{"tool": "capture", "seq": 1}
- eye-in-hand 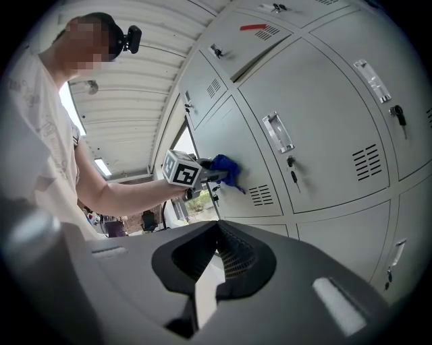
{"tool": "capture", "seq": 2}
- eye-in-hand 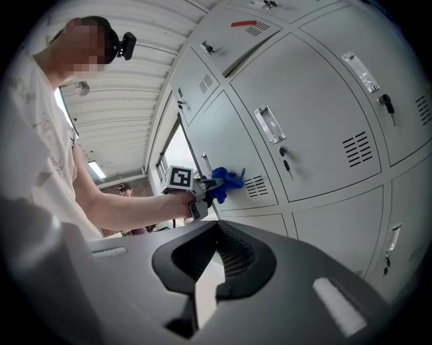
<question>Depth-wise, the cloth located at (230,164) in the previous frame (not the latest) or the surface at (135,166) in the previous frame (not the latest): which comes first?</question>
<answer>The closer one is the cloth located at (230,164) in the previous frame (not the latest).</answer>
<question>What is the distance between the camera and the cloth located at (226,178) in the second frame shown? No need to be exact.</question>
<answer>That's 33 cm.</answer>
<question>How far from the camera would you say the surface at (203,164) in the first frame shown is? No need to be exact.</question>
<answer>33 cm, roughly.</answer>
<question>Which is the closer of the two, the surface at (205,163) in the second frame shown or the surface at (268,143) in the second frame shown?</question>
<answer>The surface at (268,143) in the second frame shown sits closer.</answer>
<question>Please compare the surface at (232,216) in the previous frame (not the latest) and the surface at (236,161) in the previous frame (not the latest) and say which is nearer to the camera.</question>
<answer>The surface at (236,161) in the previous frame (not the latest), I think.</answer>
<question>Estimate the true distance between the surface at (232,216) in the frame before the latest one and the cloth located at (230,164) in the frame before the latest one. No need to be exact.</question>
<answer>I'd say 22 cm.</answer>
